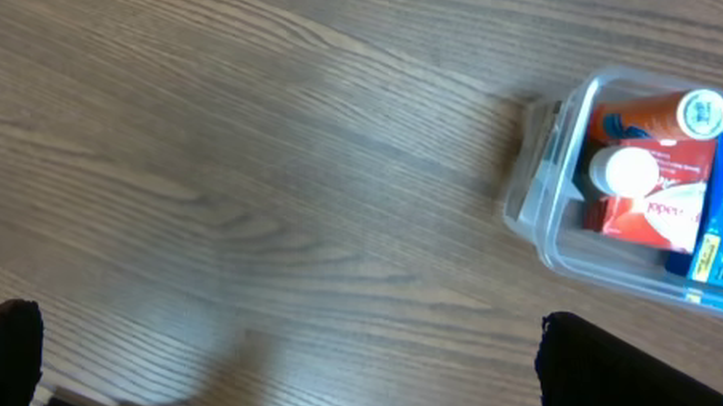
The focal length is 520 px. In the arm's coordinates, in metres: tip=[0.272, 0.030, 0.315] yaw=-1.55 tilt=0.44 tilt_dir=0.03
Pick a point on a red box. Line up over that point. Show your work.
Red box: pixel (655, 219)
Where the gripper would land: (290, 182)
Error right in the picture ≈ 0.271 m
Error up in the picture ≈ -0.023 m
Picture right, in the arm's axes = (cos(yaw), sin(yaw)) = (cos(-1.55), sin(-1.55)) = (0.021, -1.000)
Picture up, in the arm's axes = (-sin(yaw), cos(yaw)) = (1.000, 0.021)
Move = error right * picture right + error up * picture up = 0.271 * (0.021, -1.000) + (-0.023) * (1.000, 0.021) = (-0.017, -0.271) m
New position = tip + move = (0.272, 0.030) + (-0.017, -0.271) = (0.255, -0.241) m
Length of the move = sqrt((-0.017)^2 + (-0.271)^2) = 0.272 m
Already lined up (within 0.02 m)? 0.272 >= 0.02, so no
